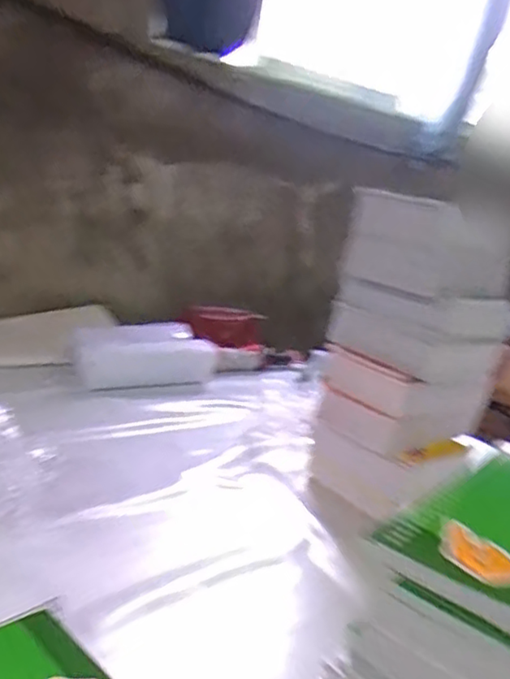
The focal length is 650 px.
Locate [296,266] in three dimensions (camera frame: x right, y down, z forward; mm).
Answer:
(135, -237, 2118)

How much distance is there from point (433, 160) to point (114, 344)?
1257 millimetres

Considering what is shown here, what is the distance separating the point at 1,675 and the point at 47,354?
81.7 cm

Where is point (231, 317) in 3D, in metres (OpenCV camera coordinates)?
(-0.061, -0.054, 1.630)

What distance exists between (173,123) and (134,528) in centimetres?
105.9

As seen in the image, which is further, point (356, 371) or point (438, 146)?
point (438, 146)

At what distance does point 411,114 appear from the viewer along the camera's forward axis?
2320mm

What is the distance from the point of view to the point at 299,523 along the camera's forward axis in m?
0.90

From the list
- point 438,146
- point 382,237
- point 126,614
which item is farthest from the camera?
point 438,146

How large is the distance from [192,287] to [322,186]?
1.656ft

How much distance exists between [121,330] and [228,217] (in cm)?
67.1

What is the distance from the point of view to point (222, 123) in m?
1.64

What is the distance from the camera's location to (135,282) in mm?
1813

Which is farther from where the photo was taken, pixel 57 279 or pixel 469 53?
pixel 469 53

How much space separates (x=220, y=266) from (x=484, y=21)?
1.16 metres

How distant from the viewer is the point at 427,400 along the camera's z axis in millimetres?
909

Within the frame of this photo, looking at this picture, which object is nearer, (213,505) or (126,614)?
(126,614)

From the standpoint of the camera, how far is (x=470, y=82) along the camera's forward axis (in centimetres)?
221.5

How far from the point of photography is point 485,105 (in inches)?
79.22

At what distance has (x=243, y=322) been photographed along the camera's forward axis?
5.389ft

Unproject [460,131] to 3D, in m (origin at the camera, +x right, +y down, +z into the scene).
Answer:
(0.631, -0.642, 2.035)

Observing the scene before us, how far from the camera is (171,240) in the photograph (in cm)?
180.7

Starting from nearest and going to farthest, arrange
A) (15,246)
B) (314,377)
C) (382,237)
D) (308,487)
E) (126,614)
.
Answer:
(126,614) → (382,237) → (308,487) → (314,377) → (15,246)
